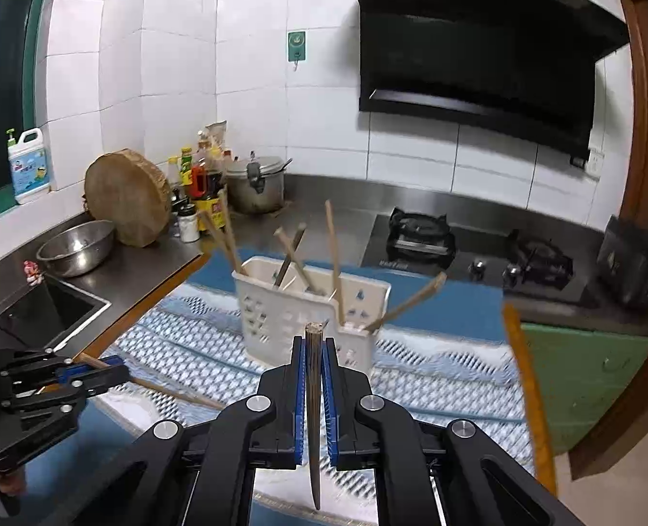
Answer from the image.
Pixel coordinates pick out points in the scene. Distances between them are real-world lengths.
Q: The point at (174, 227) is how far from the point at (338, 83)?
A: 77.6 centimeters
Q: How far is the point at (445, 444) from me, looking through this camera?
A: 6.7 centimeters
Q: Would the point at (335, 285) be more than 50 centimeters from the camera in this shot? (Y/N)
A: N
